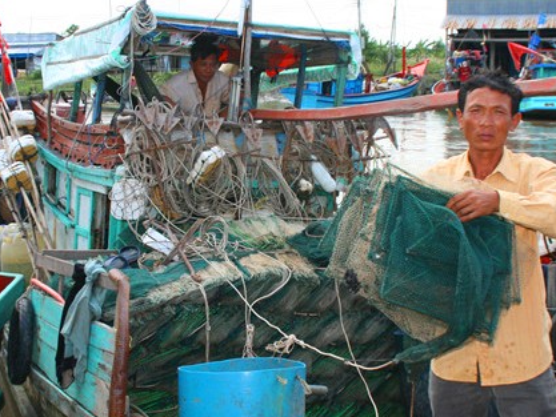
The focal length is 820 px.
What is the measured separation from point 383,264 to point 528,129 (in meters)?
28.0

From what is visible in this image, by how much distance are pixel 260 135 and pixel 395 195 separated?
278 centimetres

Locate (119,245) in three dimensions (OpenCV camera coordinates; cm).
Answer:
(-103, 24, 528)

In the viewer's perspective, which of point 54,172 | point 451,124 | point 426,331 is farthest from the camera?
point 451,124

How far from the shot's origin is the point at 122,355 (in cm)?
361

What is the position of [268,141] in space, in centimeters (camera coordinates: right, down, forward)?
(-7, -48, 586)

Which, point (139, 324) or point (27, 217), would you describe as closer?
point (139, 324)

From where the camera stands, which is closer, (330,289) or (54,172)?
(330,289)

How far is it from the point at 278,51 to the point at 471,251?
4295 millimetres

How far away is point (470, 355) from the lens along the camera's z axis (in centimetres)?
276

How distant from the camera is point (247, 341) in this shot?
3.93 meters

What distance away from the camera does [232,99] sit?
5971mm

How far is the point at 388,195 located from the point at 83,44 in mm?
4032

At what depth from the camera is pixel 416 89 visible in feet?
114

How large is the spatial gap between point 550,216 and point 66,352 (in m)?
2.55

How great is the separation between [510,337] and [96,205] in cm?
376

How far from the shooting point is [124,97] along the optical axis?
5.48 meters

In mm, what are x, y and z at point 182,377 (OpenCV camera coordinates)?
(-430, 759, 3632)

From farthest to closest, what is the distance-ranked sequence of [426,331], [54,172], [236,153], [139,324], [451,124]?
[451,124], [54,172], [236,153], [139,324], [426,331]

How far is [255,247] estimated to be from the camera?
14.8ft

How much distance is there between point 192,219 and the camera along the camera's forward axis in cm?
513

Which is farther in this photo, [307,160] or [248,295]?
[307,160]

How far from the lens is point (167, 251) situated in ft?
15.5
